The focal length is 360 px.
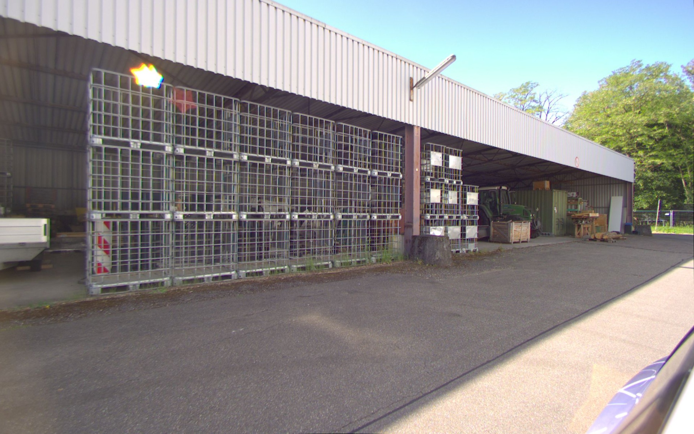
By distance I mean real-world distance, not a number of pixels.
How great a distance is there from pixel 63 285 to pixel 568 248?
53.2 feet

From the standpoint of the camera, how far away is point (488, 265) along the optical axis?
9761mm

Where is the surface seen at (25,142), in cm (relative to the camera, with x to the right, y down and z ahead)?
(-1390, -298, 1574)

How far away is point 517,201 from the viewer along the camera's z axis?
2139 centimetres

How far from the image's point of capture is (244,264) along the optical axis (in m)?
7.85

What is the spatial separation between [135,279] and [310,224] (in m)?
4.73

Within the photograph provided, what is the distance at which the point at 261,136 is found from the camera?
743 centimetres

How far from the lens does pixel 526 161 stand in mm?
26846

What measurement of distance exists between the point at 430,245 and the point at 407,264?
87 cm

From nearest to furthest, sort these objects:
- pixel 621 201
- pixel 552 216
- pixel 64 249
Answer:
pixel 64 249
pixel 552 216
pixel 621 201

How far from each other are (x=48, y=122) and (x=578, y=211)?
1153 inches

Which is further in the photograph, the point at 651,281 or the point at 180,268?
the point at 651,281

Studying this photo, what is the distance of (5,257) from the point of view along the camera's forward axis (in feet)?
20.1

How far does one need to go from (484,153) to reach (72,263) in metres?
21.9

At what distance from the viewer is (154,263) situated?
766cm

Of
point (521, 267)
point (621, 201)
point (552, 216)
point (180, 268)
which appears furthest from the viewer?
point (621, 201)

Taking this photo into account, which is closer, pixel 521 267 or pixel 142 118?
pixel 142 118

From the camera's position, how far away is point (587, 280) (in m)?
7.82

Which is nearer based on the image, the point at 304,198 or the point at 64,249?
the point at 304,198

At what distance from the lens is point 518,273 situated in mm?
8517

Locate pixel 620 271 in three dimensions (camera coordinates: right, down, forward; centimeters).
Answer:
(706, 142, 912)

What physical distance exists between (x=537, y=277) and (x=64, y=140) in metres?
19.0

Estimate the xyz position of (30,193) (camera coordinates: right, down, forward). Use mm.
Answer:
(-11268, -682, 12952)
